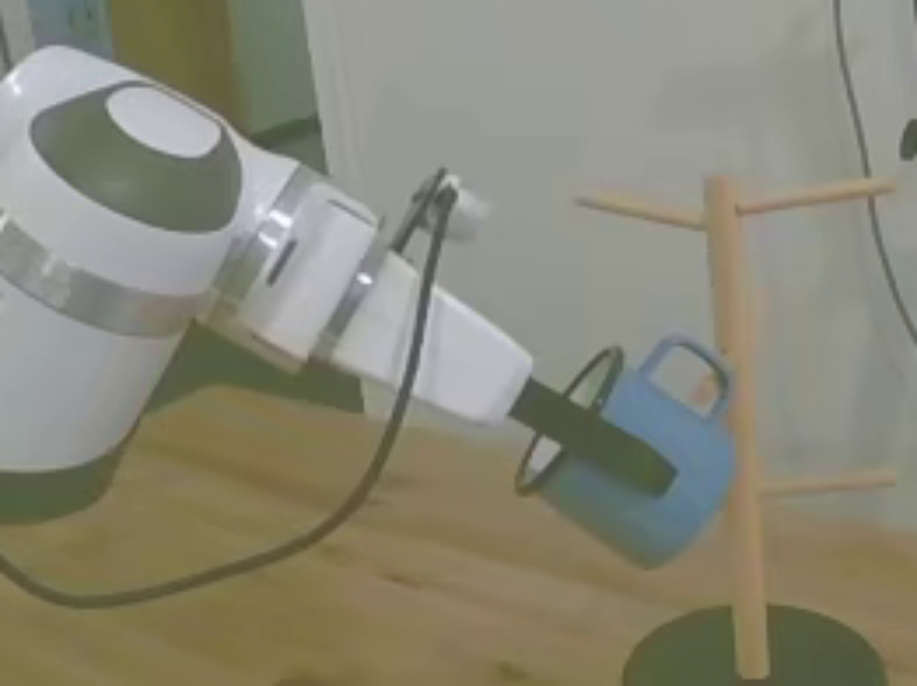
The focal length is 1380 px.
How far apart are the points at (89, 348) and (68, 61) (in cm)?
15.1
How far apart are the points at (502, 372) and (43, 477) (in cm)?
18.5
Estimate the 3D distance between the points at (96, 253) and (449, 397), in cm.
14.9
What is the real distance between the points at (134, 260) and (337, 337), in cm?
9.3
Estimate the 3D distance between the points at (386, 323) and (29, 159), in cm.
15.1
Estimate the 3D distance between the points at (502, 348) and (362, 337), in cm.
5.6
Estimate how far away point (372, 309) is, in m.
0.554
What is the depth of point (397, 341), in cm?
55.0
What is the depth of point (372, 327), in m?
0.553
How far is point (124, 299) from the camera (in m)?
0.517
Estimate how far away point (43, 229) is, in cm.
50.7
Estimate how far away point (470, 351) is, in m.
0.549
